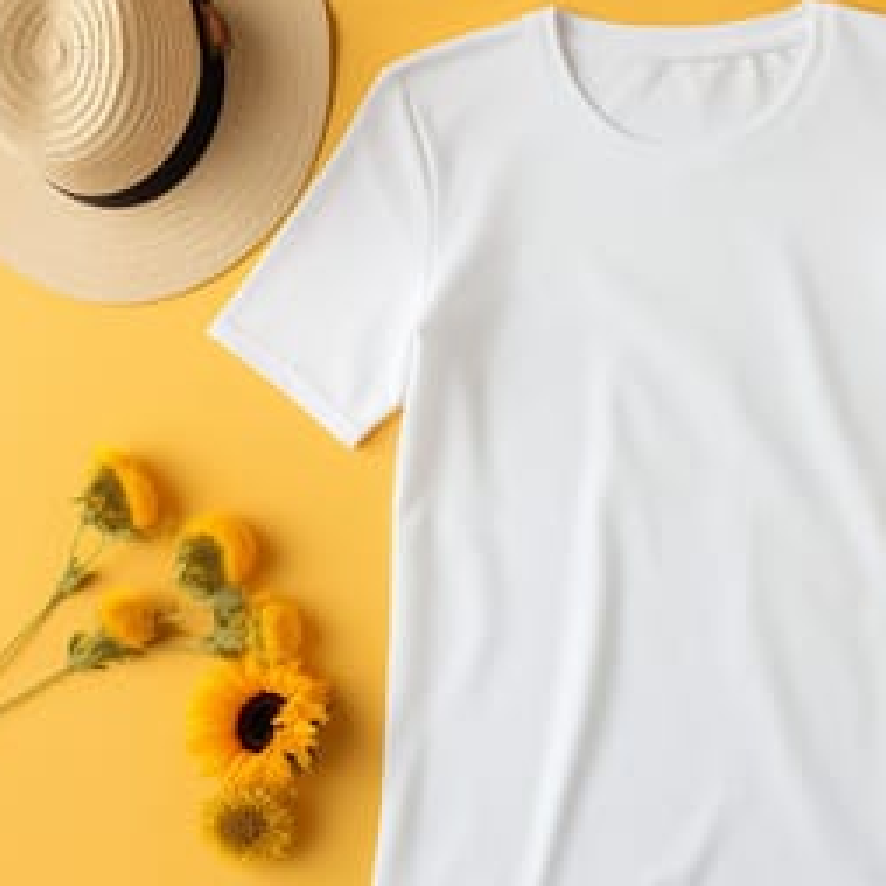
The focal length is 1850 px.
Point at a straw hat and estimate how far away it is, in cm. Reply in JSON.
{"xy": [124, 68], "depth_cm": 130.9}
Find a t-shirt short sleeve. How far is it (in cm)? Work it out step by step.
Position in the image: (344, 274)
Endpoints: (306, 411), (400, 78)
Apparent size = √((400 - 306)² + (411 - 78)²) = 346 px
True size ≈ 26.0 cm
Distance from the camera = focal length × true size / apparent size = 1850 × 26.0 / 346 = 139.0 cm
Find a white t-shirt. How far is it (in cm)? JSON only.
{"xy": [691, 478], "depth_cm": 134.1}
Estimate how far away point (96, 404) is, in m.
1.431
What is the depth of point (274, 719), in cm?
133.7
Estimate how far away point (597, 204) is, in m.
1.360
